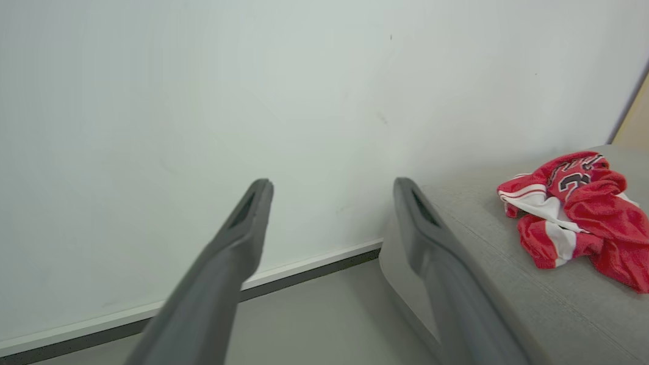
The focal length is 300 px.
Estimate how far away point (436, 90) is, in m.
0.696
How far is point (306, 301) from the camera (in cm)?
70.7
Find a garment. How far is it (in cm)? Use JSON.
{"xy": [584, 221], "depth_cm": 41.3}
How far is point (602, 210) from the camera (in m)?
0.406
